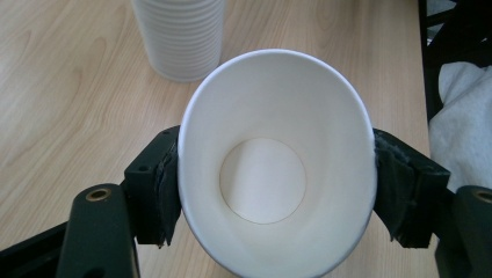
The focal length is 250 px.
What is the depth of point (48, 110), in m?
0.212
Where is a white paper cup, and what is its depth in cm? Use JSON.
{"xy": [277, 170], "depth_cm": 13.8}
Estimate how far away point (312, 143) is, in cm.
11.9
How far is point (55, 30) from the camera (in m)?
0.246
